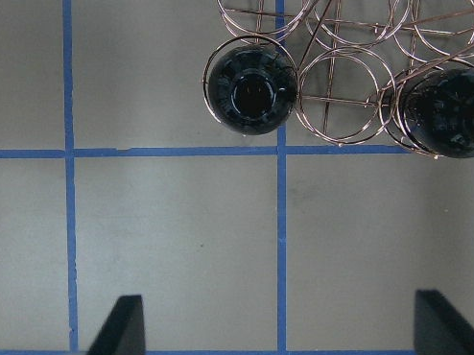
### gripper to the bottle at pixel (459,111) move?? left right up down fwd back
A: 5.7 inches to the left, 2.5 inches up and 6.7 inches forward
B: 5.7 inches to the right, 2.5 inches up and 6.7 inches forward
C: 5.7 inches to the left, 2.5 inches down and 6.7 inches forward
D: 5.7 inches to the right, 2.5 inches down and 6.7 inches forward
B: 5.7 inches to the right, 2.5 inches up and 6.7 inches forward

